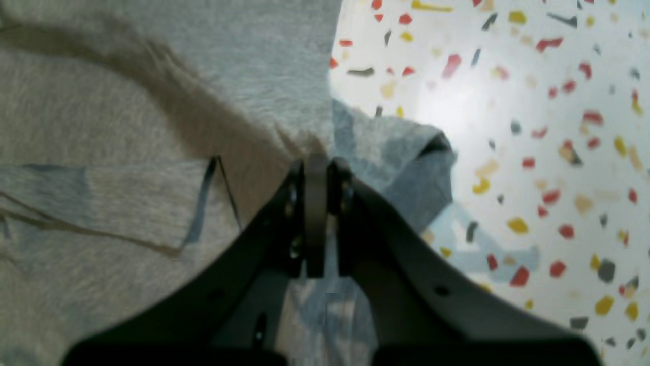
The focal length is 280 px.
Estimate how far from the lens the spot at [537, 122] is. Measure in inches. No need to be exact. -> Around 8in
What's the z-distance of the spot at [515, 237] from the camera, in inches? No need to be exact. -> Around 7in
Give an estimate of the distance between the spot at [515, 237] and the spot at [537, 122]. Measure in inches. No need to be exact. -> Around 3in
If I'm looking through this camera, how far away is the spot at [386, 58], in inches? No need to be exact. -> Around 8in
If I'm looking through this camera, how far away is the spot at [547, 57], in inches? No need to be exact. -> Around 8in
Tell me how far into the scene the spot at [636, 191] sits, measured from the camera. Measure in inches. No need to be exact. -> Around 7in
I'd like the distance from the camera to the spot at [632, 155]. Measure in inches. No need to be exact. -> Around 7in
